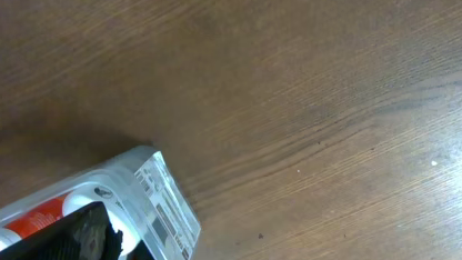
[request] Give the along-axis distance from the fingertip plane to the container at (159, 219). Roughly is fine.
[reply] 15 centimetres
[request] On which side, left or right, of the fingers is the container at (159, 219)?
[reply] Left
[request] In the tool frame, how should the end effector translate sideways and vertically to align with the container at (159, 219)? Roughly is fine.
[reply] 10 centimetres to the left and 15 centimetres down
